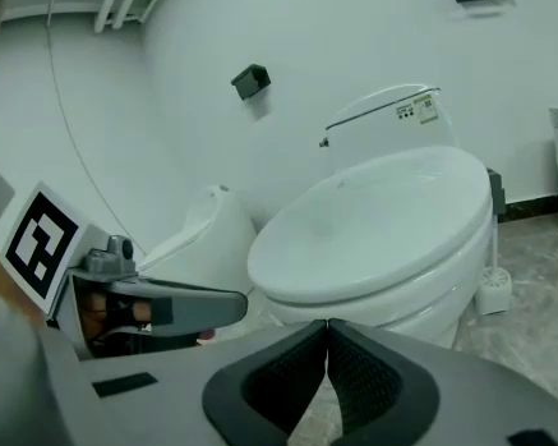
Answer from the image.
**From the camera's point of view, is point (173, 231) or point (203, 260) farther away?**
point (173, 231)

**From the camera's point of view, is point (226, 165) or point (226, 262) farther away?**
point (226, 165)

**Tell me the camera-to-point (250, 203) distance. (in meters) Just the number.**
1.36

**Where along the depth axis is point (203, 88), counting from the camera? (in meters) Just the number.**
1.20

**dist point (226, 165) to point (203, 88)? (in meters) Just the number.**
0.57

